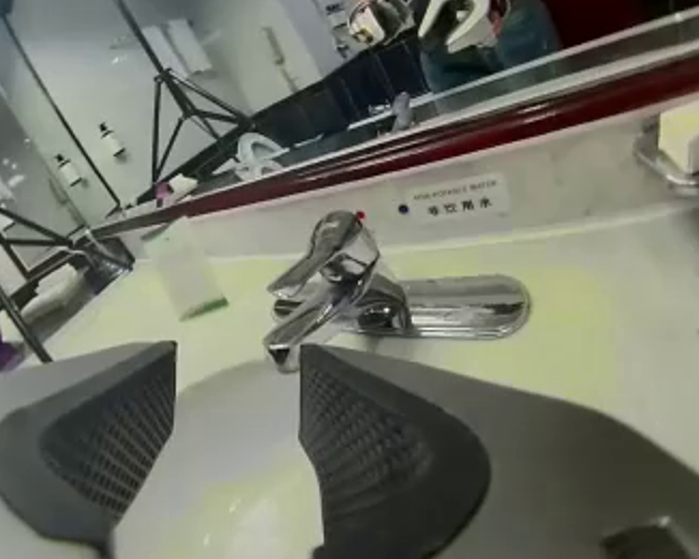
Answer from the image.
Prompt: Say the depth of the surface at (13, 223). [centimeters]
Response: ~84.1 cm

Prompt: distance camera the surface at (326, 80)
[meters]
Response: ~1.669 m

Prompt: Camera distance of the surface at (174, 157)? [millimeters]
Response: ~1420 mm

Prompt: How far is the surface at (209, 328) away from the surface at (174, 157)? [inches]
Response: ~54.9 in

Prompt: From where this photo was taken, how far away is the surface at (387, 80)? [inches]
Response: ~85.8 in

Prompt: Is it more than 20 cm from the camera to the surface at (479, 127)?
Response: yes

